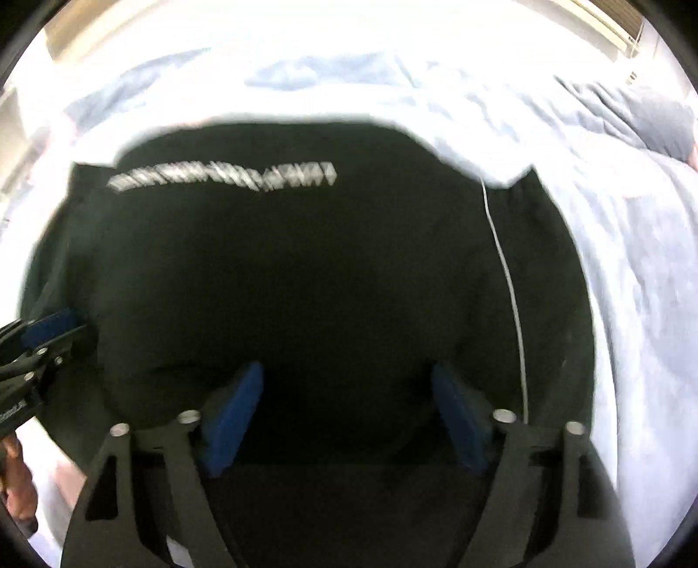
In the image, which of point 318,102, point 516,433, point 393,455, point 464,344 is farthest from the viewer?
point 318,102

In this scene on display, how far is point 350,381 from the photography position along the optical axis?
0.123m

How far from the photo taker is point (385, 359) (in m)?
0.128

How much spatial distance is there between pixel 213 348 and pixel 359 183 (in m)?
0.131

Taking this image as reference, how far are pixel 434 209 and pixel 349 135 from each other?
8.7cm

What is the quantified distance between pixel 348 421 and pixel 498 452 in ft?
0.249

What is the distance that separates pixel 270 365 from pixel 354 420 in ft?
0.160

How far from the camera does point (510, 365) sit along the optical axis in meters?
0.125

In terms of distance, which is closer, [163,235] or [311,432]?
[311,432]

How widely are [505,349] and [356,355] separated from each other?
0.276 ft

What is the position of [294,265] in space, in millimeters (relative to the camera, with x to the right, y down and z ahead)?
(-29, -10, 142)

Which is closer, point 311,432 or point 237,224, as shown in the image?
point 311,432

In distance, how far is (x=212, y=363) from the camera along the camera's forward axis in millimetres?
120

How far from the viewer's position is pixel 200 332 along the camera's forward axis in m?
0.125

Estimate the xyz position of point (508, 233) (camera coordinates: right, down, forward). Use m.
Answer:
(0.111, -0.036, 0.161)

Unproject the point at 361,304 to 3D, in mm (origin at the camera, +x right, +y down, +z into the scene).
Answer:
(6, 11, 137)

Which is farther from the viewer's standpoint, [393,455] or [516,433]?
[393,455]

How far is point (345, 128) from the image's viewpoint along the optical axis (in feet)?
0.607

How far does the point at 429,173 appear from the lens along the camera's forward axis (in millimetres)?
174

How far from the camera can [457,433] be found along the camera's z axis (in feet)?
0.264

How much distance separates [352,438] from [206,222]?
14.7cm

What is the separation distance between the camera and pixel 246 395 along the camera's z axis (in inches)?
3.77

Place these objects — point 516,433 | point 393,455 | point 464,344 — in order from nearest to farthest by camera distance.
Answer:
point 516,433 → point 393,455 → point 464,344
